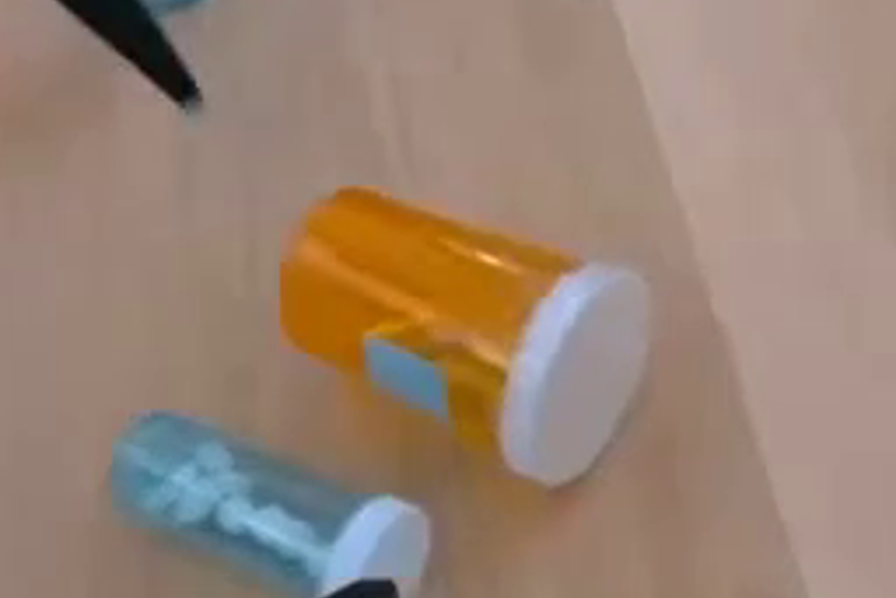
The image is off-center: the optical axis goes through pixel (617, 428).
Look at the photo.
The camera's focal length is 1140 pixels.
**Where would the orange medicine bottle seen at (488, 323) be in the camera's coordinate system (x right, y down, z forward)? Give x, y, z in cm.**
-2.4, -2.0, 21.1

